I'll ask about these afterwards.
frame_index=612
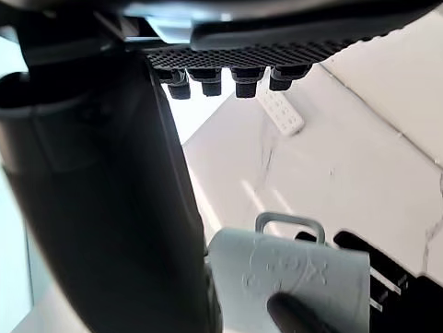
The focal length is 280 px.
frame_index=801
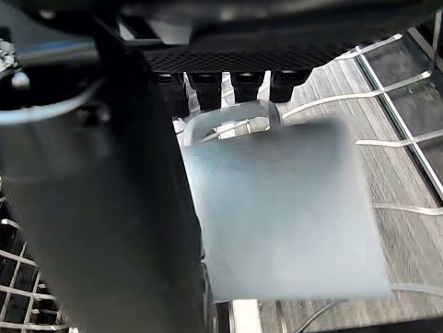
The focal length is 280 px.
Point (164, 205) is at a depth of 61 millimetres.
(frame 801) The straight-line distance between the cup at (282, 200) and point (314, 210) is 14 millimetres.
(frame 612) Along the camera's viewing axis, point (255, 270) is 203 millimetres out.
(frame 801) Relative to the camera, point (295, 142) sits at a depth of 131 millimetres.
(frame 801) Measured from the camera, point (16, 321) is 210 millimetres away.
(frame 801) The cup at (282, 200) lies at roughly 125 millimetres from the camera.
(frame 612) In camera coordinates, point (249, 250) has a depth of 213 millimetres.
